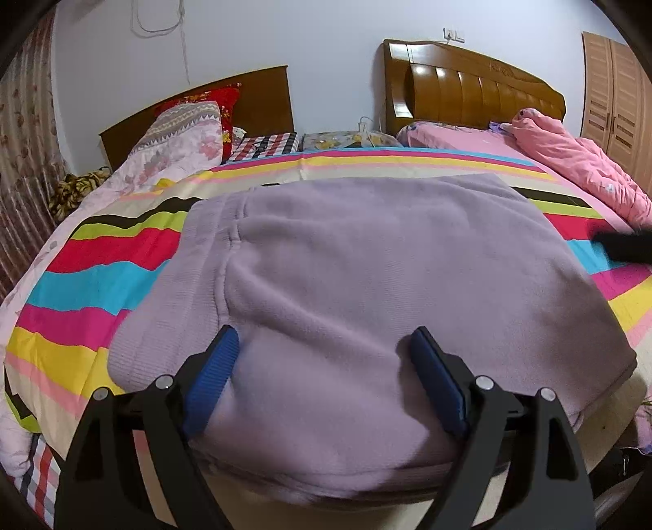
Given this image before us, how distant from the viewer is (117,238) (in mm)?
255

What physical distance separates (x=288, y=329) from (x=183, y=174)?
97.7 cm

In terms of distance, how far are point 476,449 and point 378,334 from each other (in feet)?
0.217

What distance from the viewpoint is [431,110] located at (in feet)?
4.032

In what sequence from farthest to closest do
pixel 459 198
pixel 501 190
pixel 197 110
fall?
pixel 197 110 → pixel 501 190 → pixel 459 198

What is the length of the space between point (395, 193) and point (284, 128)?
152.2 centimetres

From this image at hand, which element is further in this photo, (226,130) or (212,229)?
(226,130)

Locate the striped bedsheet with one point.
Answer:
(102, 285)

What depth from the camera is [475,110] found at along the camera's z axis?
1202 mm

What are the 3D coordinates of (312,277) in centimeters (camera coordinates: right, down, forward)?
(-0.6, 0.4, 12.3)

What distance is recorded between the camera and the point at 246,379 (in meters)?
0.090

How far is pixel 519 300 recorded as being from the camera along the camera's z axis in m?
0.107

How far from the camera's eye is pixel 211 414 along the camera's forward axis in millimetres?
73

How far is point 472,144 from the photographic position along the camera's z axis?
906 mm

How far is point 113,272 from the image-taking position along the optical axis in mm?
198

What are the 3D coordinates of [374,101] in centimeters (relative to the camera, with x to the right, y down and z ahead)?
(32.6, -108.9, 136.1)

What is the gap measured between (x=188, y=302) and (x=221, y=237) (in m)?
0.053

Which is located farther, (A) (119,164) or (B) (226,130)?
(A) (119,164)
